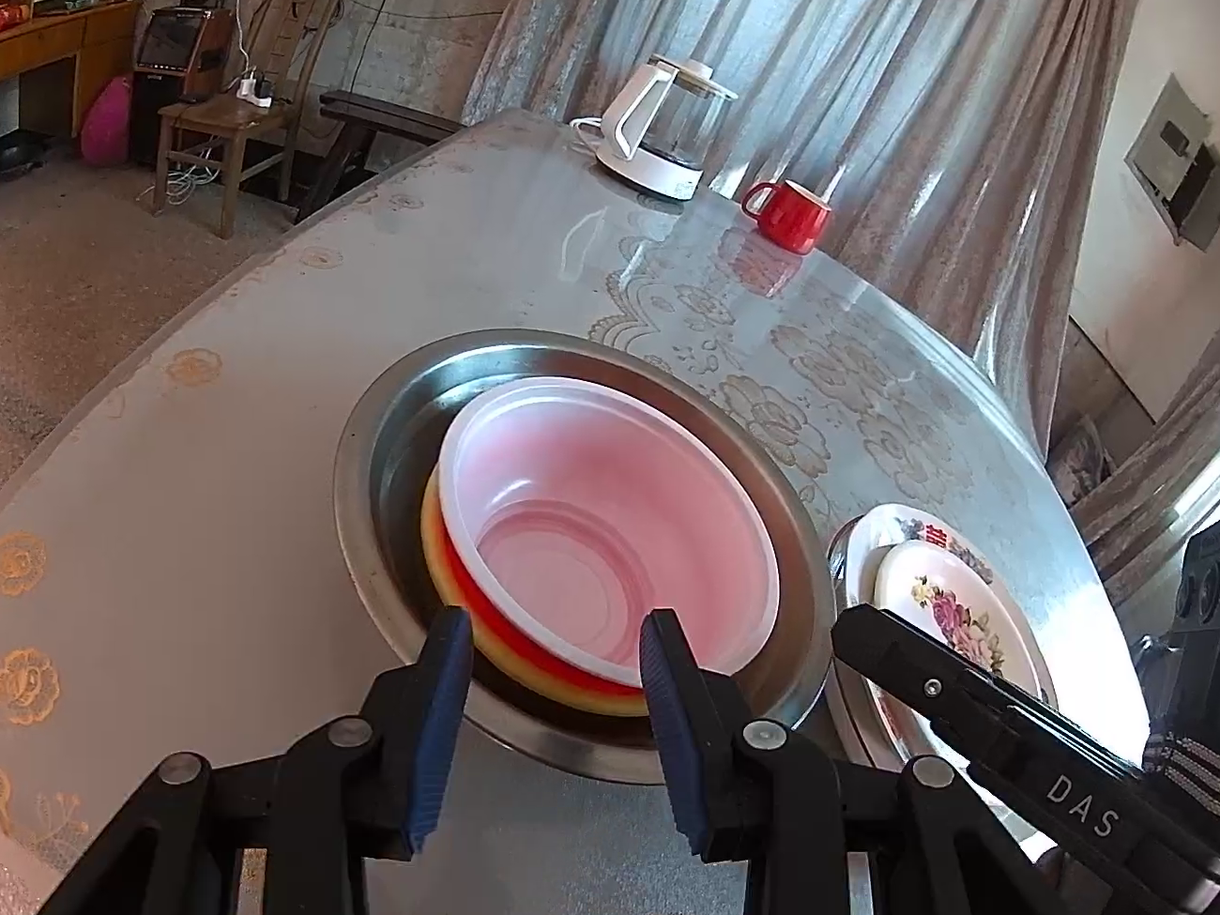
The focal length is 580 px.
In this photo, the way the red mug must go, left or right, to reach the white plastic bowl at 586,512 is left.
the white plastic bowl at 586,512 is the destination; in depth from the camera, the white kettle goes closer
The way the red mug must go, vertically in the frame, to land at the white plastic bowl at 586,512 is down.
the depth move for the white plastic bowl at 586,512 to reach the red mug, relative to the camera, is farther
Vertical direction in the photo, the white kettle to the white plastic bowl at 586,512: down.
